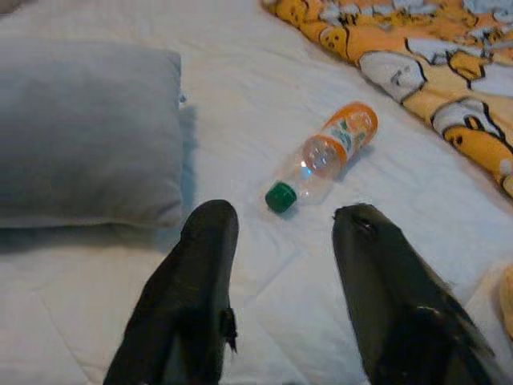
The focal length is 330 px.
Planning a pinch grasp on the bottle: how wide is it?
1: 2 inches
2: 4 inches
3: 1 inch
1
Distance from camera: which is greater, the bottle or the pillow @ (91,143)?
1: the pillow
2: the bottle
2
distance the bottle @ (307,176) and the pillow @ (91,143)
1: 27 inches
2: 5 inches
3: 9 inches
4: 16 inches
3
